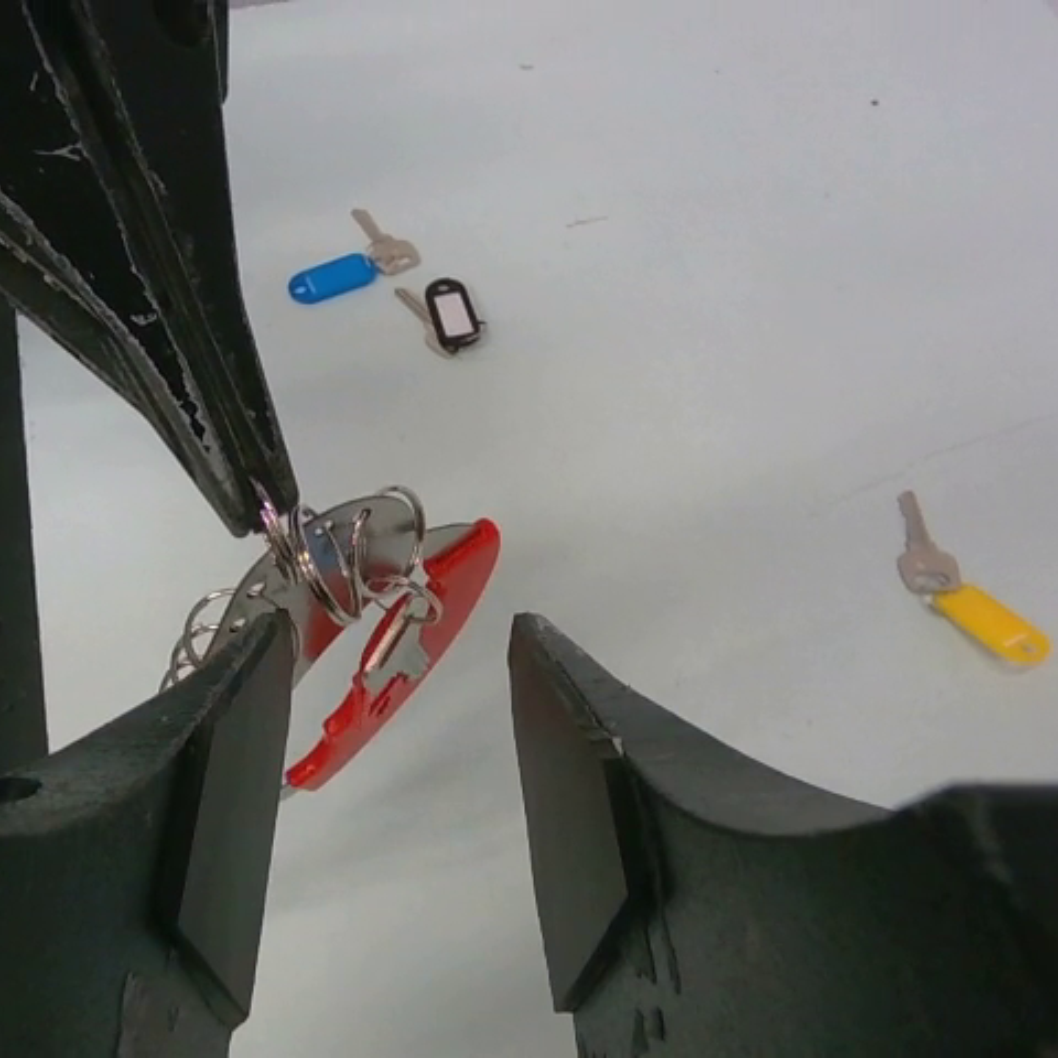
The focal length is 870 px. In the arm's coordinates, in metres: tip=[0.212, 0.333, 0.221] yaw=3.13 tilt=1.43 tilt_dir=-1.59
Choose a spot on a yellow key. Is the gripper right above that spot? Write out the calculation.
Yellow key: at (973, 607)
Going straight down, the gripper lands at: (390, 855)
Error right in the image: about 0.248 m
Error up in the image: about 0.098 m
Image right, in the arm's axes = (cos(yaw), sin(yaw)) = (cos(3.13), sin(3.13)) = (-1.000, 0.012)
Image up, in the arm's axes = (-sin(yaw), cos(yaw)) = (-0.012, -1.000)
Move = error right * image right + error up * image up = 0.248 * (-1.000, 0.012) + 0.098 * (-0.012, -1.000) = (-0.249, -0.095) m
Goal = tip + move = (0.212, 0.333) + (-0.249, -0.095) = (-0.037, 0.238) m
Length of the move = sqrt((-0.249)^2 + (-0.095)^2) = 0.267 m
Lined up (within 0.02 m)? 0.267 >= 0.02, so no
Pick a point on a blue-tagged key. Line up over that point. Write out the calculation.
Blue-tagged key: at (344, 274)
Going straight down, the gripper lands at: (390, 855)
Error right in the image: about -0.026 m
Error up in the image: about 0.288 m
Image right, in the arm's axes = (cos(yaw), sin(yaw)) = (cos(3.13), sin(3.13)) = (-1.000, 0.012)
Image up, in the arm's axes = (-sin(yaw), cos(yaw)) = (-0.012, -1.000)
Move = error right * image right + error up * image up = -0.026 * (-1.000, 0.012) + 0.288 * (-0.012, -1.000) = (0.023, -0.288) m
Goal = tip + move = (0.212, 0.333) + (0.023, -0.288) = (0.235, 0.045) m
Length of the move = sqrt(0.023^2 + (-0.288)^2) = 0.289 m
Lined up to begin with (within 0.02 m)? 0.289 >= 0.02, so no
